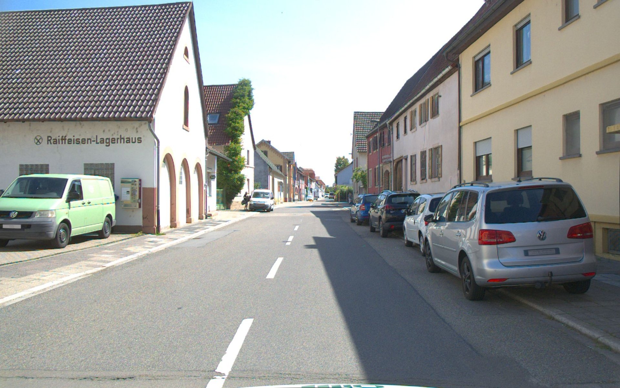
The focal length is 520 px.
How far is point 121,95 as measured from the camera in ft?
63.9

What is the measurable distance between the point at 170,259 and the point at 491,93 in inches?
452

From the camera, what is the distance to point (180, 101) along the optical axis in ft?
76.1

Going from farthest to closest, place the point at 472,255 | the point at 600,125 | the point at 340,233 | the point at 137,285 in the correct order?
the point at 340,233 > the point at 600,125 > the point at 137,285 > the point at 472,255

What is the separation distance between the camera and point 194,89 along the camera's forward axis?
86.4 feet

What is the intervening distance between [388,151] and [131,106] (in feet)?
71.4

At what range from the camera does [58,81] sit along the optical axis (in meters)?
20.6

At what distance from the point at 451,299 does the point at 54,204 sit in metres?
10.9

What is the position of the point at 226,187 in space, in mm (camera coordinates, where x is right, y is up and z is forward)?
(-7434, 314, 43922)

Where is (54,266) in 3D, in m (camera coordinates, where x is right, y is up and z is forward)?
(-5.52, -1.52, 11.03)

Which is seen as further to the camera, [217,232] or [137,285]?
[217,232]

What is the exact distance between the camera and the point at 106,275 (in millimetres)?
9834

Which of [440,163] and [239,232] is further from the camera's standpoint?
[440,163]

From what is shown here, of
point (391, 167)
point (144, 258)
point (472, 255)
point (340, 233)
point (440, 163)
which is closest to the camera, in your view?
point (472, 255)

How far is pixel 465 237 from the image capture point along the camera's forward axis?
25.7 ft

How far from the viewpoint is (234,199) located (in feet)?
150

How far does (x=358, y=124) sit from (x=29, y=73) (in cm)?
4379

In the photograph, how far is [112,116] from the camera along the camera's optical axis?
60.8 ft

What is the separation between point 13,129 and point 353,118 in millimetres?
47247

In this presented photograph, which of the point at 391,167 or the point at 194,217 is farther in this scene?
the point at 391,167

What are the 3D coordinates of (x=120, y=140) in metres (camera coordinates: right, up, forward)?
(-7.20, 1.78, 19.29)

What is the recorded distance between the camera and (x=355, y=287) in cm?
846

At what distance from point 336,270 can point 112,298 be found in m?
4.32
